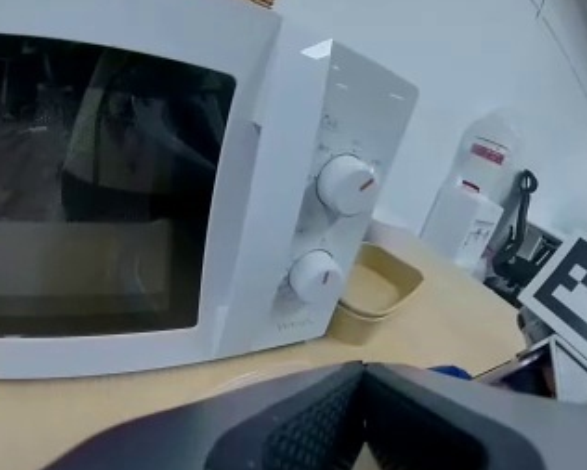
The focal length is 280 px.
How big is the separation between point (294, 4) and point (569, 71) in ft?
7.62

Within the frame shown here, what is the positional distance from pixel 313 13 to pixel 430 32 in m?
0.58

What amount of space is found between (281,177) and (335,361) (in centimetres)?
20.3

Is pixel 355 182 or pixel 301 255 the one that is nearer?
pixel 355 182

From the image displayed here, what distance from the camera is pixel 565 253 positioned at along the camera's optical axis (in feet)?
0.39

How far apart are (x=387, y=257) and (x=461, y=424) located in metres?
0.37

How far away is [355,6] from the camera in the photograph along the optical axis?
0.87m

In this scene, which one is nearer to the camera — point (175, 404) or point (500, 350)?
point (175, 404)

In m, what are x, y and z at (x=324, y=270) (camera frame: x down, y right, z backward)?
(0.026, 0.022, -0.202)

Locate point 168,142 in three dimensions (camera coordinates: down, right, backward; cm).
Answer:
(-4.6, -6.4, -13.8)

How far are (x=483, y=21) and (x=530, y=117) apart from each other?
89.3cm

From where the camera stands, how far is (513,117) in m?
1.25

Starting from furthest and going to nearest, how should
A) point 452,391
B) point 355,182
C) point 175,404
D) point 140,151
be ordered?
point 175,404, point 355,182, point 140,151, point 452,391

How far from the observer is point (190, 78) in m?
0.12

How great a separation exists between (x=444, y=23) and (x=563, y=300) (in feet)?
4.78

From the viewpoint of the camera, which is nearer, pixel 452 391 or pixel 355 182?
pixel 452 391

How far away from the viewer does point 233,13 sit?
4.43 inches

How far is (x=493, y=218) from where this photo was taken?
1.37 meters

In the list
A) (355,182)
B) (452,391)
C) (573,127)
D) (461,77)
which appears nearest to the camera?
(452,391)

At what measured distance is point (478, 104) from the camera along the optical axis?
126.9 cm

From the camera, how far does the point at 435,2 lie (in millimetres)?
924

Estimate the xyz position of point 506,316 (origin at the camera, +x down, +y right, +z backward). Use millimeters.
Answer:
(158, 381, -410)

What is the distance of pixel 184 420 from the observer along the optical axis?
0.228 ft
